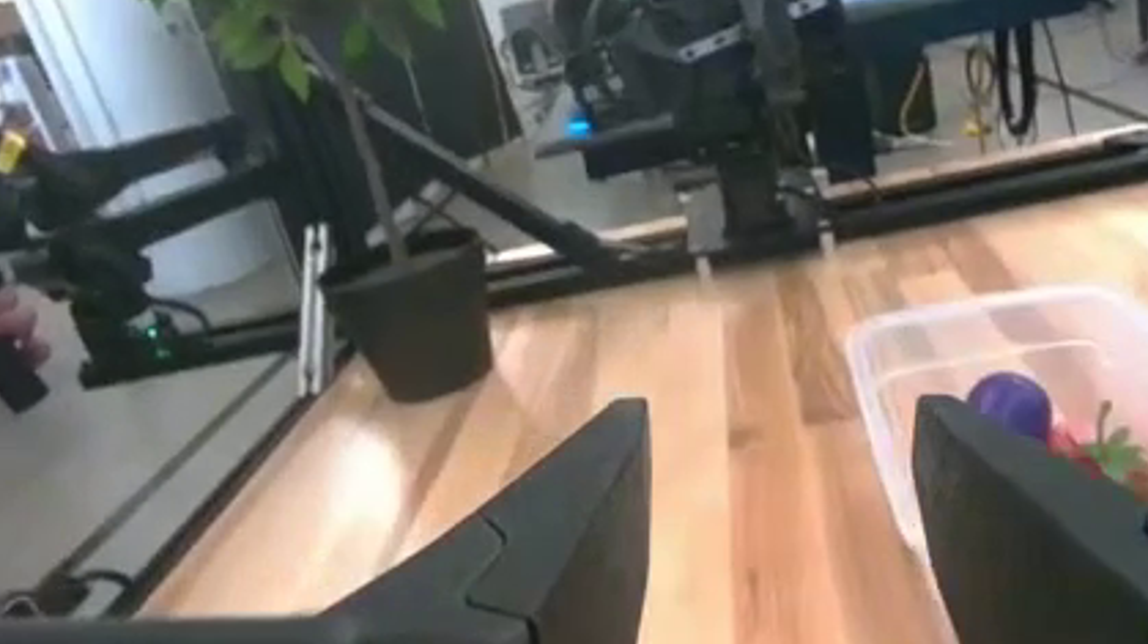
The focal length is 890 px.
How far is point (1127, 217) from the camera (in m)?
0.68
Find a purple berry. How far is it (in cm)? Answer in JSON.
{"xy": [1009, 395], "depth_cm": 37.6}
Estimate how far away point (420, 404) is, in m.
0.64
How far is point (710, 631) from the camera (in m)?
0.36
